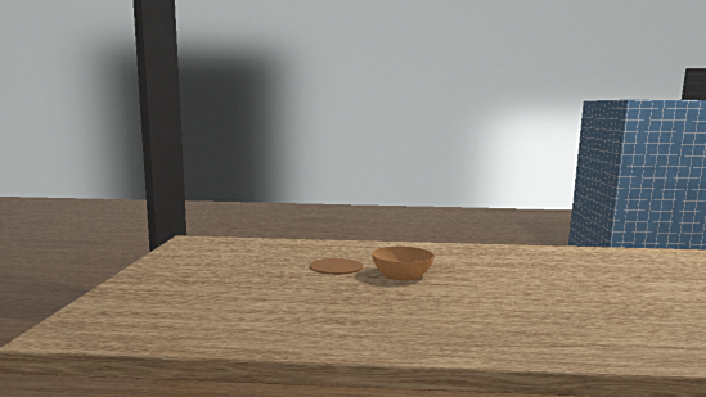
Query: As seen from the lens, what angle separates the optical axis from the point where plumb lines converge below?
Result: around 81 degrees
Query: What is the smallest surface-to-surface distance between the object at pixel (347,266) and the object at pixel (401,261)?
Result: around 33mm
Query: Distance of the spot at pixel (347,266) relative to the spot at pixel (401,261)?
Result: around 104mm
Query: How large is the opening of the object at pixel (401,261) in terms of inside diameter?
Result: around 112mm
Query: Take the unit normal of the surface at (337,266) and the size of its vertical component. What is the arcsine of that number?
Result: around 89 degrees
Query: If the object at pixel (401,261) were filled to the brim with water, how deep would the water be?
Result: around 36mm
